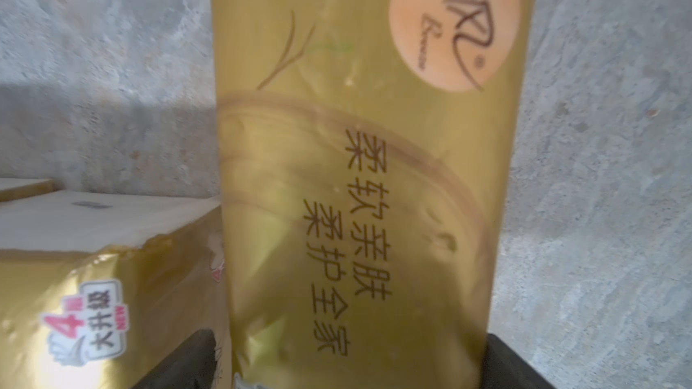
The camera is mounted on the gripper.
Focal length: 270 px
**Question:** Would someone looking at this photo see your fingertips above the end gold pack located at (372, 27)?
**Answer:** no

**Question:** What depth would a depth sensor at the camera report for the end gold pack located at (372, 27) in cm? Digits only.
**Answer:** 5.9

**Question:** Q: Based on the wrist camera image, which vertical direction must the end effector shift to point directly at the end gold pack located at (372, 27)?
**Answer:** up

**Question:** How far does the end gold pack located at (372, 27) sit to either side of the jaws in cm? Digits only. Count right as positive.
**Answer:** +0.6

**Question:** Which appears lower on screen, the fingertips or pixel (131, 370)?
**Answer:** pixel (131, 370)

